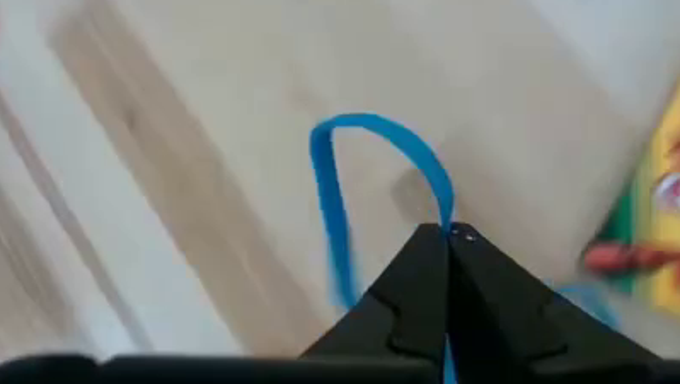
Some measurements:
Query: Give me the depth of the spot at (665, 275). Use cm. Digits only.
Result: 17.8
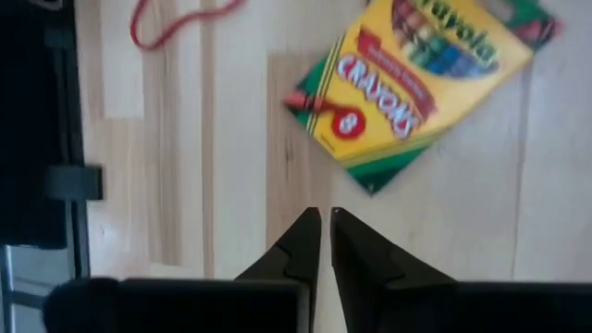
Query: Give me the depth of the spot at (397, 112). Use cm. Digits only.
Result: 14.8
